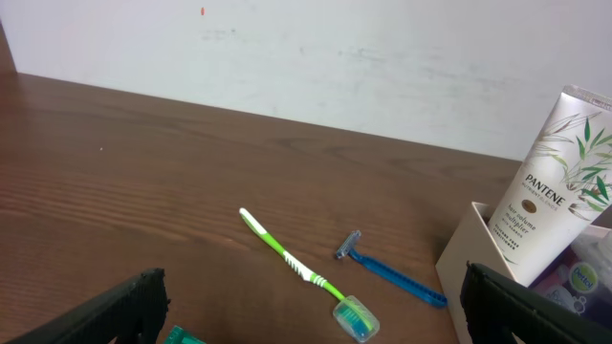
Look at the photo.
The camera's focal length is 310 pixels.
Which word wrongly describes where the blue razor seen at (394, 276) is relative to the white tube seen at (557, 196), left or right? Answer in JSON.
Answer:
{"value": "right"}
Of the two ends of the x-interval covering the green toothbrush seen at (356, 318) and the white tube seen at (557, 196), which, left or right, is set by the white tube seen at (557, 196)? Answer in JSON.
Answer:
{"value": "right"}
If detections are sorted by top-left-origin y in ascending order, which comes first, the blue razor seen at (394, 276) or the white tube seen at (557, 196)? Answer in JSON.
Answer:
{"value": "the white tube"}
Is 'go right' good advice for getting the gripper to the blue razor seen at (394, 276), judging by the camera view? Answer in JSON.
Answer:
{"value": "yes"}
